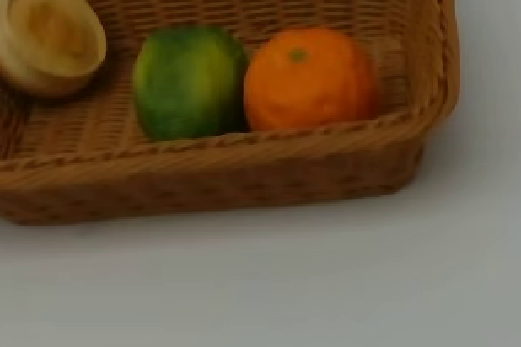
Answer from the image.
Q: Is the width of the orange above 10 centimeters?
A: No
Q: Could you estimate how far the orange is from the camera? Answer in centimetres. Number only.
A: 52.5
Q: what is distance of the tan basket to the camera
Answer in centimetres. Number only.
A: 51.4
